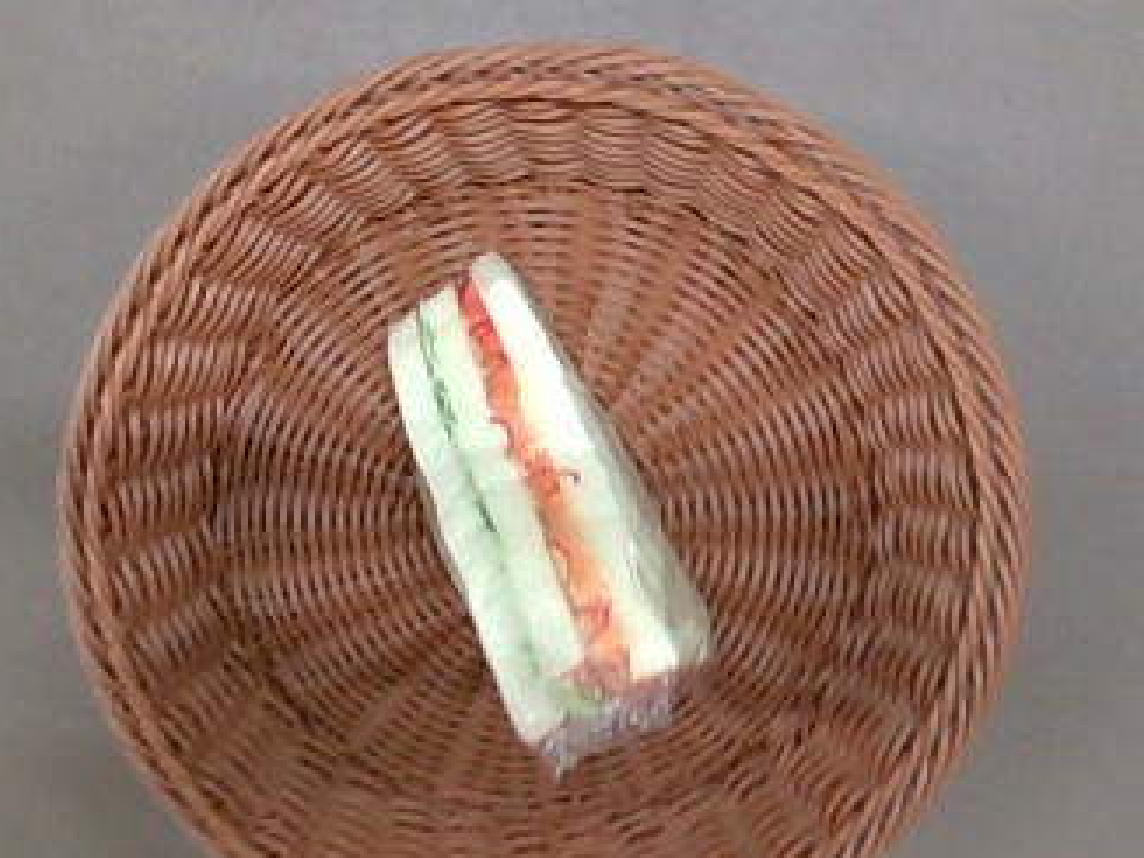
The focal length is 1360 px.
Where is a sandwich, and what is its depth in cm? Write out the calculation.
Pixel: (537, 509)
Edge pixels: (442, 555), (627, 463)
Apparent span = sqrt((627 - 442)**2 + (555 - 463)**2) = 207 px
True span ~ 5.7 cm
Depth = focal length * true span / apparent span = 1360 * 5.7 / 207 = 37.4 cm
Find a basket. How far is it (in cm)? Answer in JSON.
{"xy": [215, 625], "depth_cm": 45.6}
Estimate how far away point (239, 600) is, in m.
0.462
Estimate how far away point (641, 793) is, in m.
0.468
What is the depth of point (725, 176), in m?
0.408
